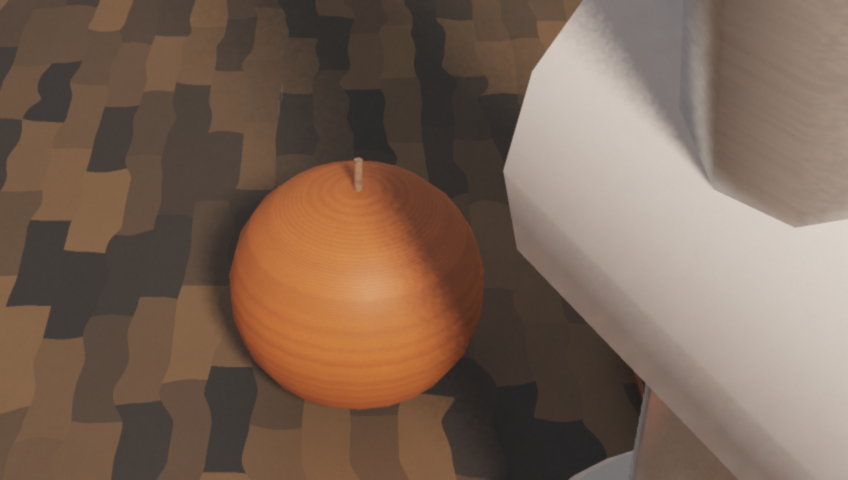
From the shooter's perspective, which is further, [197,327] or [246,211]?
[246,211]

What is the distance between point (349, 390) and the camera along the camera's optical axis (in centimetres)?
39.5

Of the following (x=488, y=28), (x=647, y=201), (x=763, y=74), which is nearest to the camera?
(x=763, y=74)

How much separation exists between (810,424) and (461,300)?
195mm

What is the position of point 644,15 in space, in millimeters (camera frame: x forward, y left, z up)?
(246, -40, 41)

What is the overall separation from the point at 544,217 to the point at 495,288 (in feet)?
0.704

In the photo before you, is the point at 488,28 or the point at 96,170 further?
the point at 488,28

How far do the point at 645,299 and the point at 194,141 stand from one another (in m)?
0.336

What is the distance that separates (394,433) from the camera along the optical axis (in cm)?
41.9

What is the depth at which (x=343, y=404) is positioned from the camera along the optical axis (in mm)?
404

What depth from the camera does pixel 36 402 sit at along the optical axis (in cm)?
42.5

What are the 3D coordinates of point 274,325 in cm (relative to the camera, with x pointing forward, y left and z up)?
(39.0, 4.3, -2.4)

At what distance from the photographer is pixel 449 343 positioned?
399 millimetres

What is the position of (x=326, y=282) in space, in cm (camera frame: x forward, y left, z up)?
(38.2, 2.7, -1.2)

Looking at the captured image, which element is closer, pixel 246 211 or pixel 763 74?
pixel 763 74

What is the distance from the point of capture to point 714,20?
20.8cm

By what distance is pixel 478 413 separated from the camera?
42.8 cm

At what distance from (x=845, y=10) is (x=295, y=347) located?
0.232 metres

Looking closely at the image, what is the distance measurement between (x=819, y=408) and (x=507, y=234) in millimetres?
298

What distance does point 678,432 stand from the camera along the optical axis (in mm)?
265

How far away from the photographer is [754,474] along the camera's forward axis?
23.0cm

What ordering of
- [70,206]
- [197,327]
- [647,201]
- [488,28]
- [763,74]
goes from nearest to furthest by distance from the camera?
[763,74] → [647,201] → [197,327] → [70,206] → [488,28]
